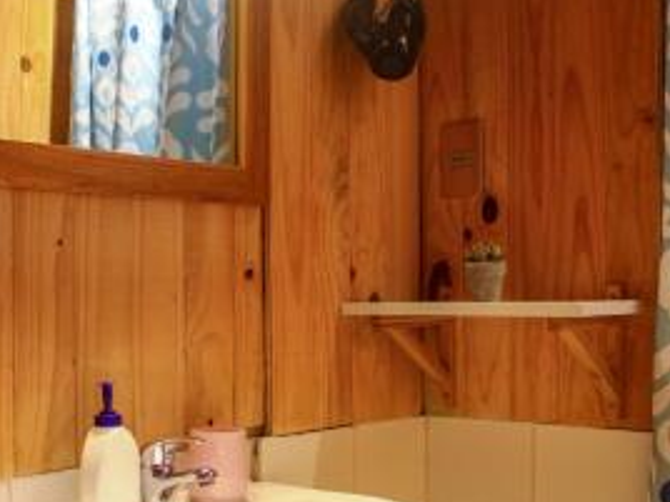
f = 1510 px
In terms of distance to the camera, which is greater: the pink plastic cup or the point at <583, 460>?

the point at <583, 460>

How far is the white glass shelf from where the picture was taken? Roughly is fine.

2.2 m

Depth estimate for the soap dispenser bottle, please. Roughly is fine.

1.9 m

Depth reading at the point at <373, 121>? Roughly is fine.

2.4 m

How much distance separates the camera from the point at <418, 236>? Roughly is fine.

2.5 m

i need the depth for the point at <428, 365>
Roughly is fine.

2.5 m

